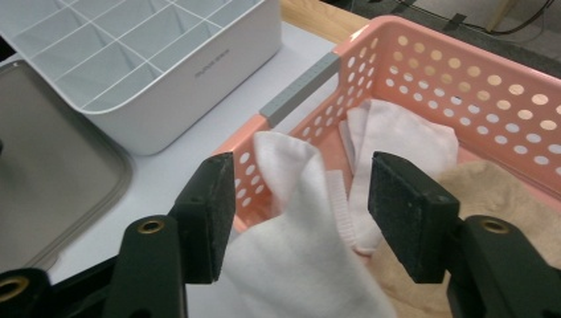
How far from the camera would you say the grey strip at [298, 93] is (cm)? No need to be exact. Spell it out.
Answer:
Twenty-one centimetres.
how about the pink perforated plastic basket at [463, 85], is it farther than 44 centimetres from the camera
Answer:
No.
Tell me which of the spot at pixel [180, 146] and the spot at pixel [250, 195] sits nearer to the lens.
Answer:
The spot at pixel [250, 195].
